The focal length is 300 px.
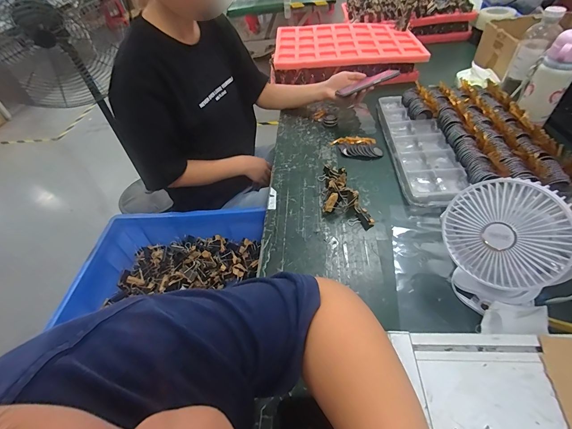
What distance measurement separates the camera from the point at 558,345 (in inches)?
10.94

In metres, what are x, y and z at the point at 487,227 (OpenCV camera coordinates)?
(0.269, 0.018, 0.398)

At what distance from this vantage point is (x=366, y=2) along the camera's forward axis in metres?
1.277

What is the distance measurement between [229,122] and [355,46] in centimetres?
55.1

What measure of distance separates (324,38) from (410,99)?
467 millimetres

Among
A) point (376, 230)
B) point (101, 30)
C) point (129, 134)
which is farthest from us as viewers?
point (101, 30)

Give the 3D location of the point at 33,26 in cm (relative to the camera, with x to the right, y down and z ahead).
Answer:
(-92.4, -68.7, 108.3)

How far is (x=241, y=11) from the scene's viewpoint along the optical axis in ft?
7.425

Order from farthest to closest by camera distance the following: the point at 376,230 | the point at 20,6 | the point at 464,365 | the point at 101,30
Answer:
the point at 101,30 → the point at 20,6 → the point at 376,230 → the point at 464,365

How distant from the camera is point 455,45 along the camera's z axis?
1.263m

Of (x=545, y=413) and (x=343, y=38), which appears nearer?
(x=545, y=413)

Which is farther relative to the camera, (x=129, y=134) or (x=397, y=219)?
(x=129, y=134)

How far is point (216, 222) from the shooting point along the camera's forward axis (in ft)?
2.600

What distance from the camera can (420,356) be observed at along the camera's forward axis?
286 mm

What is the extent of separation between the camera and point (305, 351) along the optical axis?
0.271 meters

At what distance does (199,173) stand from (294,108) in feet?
1.221

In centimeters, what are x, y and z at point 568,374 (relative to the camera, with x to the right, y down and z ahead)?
(24.8, 14.0, 26.0)

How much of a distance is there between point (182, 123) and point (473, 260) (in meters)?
0.669

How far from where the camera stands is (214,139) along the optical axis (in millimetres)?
784

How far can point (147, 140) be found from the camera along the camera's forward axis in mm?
714

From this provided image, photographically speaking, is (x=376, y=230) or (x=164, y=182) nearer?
(x=376, y=230)

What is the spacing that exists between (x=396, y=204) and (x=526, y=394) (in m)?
0.411

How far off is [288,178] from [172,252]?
35.6 centimetres
